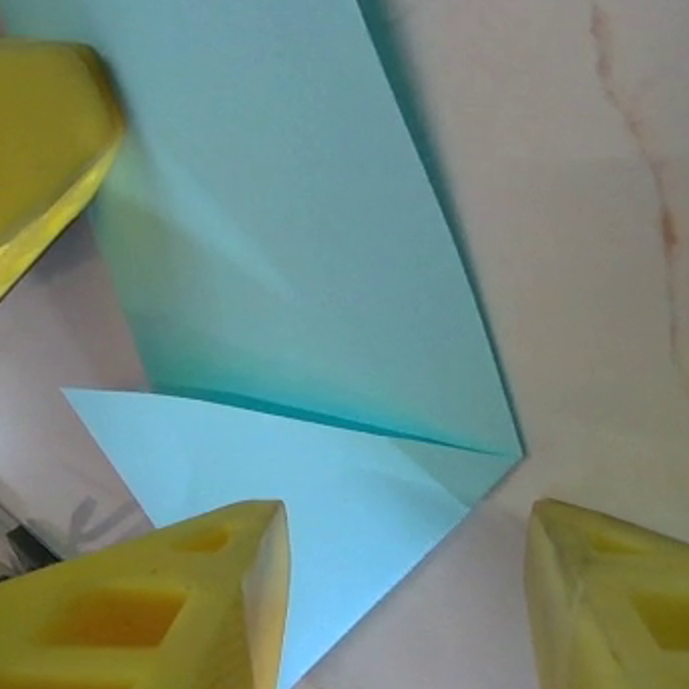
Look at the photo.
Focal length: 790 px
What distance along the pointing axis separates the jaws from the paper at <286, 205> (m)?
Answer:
0.023 m.
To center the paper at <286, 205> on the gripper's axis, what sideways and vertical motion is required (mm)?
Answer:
Left: 16 mm and up: 33 mm.
